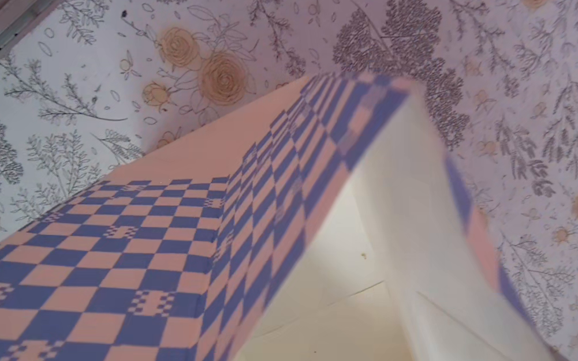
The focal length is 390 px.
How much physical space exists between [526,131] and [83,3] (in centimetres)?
40.5

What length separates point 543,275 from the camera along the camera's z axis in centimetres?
41.5

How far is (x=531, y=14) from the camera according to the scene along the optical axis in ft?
1.237

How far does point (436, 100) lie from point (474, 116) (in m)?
0.044

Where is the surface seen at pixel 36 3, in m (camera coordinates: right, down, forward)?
(-0.190, -0.123, 0.306)

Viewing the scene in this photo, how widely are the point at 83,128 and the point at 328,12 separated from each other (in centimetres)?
21.7

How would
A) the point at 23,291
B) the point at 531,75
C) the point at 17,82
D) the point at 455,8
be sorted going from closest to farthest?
the point at 23,291, the point at 17,82, the point at 455,8, the point at 531,75

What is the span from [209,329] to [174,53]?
260 mm

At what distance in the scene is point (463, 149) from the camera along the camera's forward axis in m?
0.379

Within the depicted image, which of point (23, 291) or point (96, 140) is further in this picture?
point (96, 140)

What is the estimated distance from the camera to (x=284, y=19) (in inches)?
13.09

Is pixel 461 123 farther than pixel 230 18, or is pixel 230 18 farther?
pixel 461 123

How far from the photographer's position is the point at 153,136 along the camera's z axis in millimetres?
321

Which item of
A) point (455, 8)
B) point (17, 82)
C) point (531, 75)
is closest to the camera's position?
point (17, 82)

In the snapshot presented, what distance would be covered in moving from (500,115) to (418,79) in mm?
93

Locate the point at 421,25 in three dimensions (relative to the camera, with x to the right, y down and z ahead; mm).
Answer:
(116, -125, 356)

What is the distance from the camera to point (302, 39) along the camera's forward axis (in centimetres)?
33.7

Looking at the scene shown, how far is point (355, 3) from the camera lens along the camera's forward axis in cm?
34.2

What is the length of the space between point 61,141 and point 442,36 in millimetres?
333

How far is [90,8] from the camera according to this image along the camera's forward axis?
30.4cm

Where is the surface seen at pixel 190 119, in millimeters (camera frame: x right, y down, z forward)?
(-81, -45, 326)

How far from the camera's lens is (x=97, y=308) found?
0.121 metres

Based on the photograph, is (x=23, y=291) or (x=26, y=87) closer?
(x=23, y=291)
